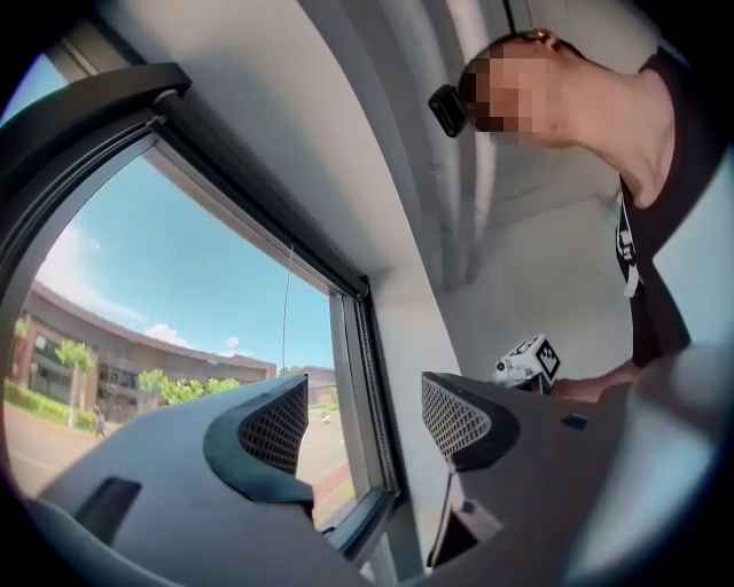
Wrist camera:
Input: Are the camera and pixel (502, 237) separated by more than 100 cm? Write 1 for yes and 0 for no.
Output: 1
Input: Tell me how far into the scene pixel (514, 235) sits, measured from the camera.
Output: 148.0 cm
Input: Give me the depth of pixel (485, 259).
Output: 155.7 cm
Input: Work out how far pixel (270, 432) is from pixel (485, 259).
Output: 200.8 cm
Input: Between pixel (466, 389) and pixel (502, 237), what's the distance?
Output: 214.8 cm
